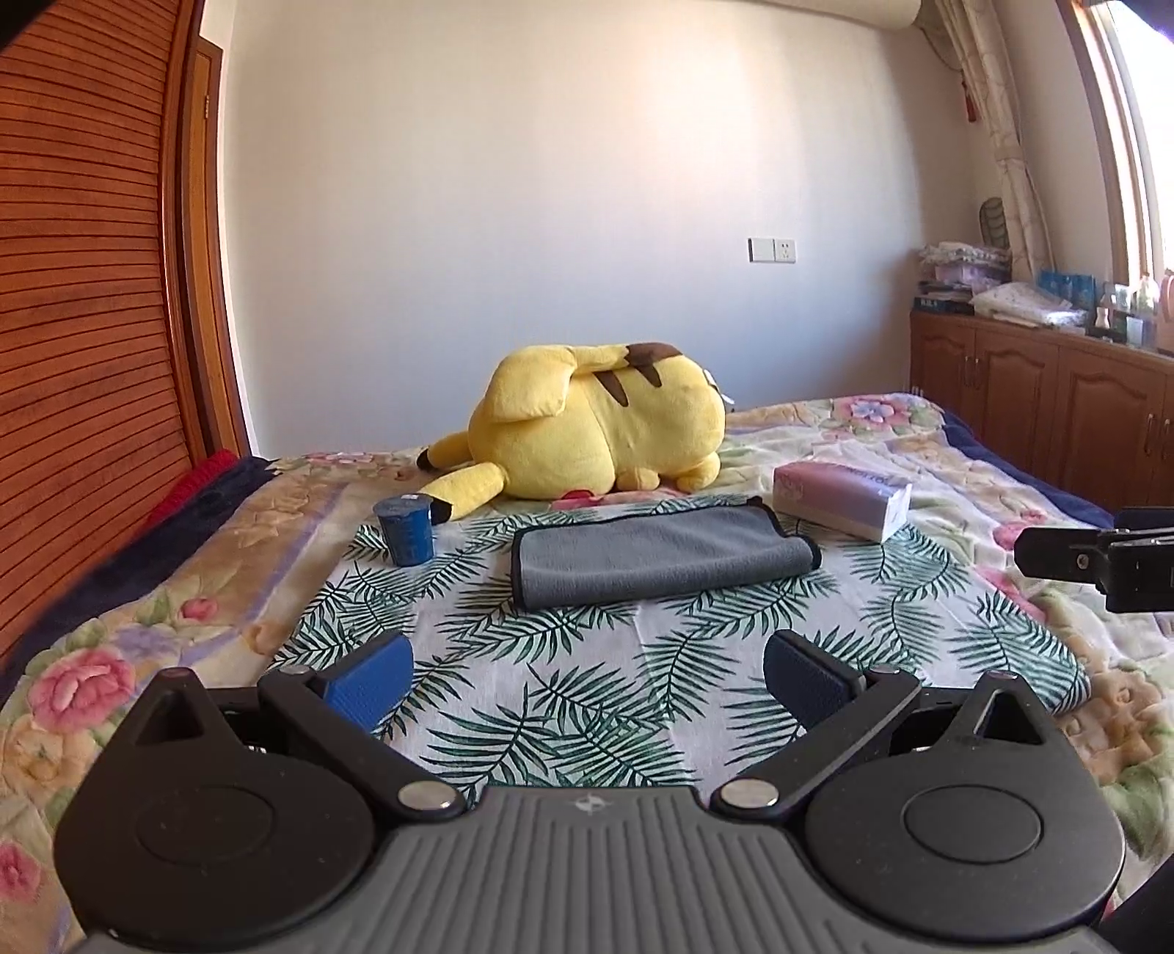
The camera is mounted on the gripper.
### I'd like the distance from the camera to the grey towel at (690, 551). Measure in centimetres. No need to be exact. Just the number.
53

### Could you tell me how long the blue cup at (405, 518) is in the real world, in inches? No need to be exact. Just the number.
3

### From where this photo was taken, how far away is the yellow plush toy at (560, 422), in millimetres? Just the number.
729

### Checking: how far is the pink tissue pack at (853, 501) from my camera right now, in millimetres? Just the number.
543

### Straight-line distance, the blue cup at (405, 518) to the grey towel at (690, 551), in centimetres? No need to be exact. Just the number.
29

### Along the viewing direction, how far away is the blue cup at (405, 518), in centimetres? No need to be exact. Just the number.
54

